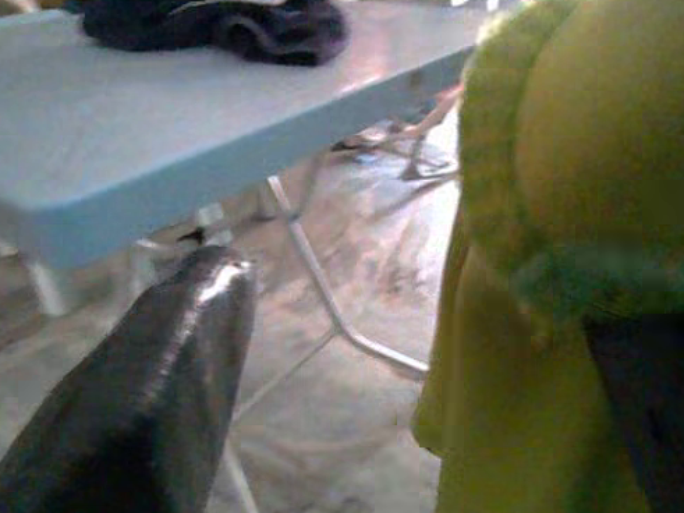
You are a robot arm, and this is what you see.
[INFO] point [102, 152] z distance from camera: 0.436 m.
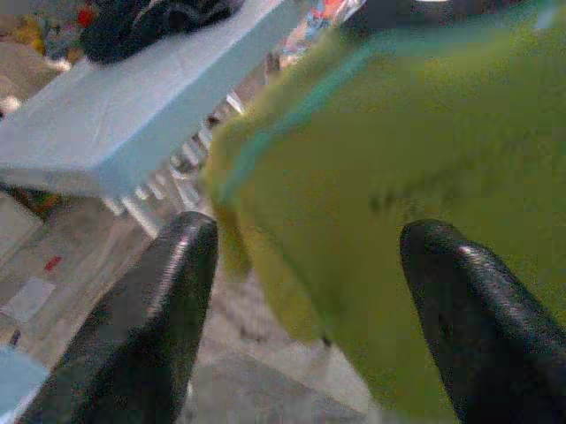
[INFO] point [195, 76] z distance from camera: 0.431 m.
